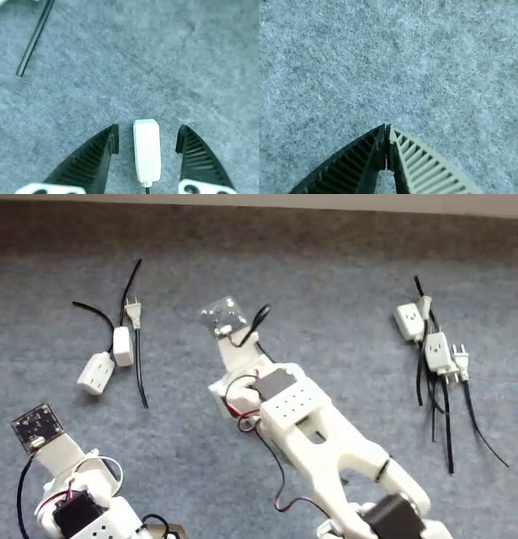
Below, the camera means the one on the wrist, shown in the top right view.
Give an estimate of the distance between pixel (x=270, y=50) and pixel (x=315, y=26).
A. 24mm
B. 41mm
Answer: A
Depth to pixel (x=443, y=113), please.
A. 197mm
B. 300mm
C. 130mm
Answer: C
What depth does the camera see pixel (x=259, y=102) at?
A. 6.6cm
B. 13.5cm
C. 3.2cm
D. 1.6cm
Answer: B
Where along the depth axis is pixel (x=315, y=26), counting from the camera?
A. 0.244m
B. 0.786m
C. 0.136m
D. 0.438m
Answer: C
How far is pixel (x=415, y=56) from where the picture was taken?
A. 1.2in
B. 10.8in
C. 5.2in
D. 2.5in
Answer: C
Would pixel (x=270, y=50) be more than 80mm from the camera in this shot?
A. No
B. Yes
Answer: B
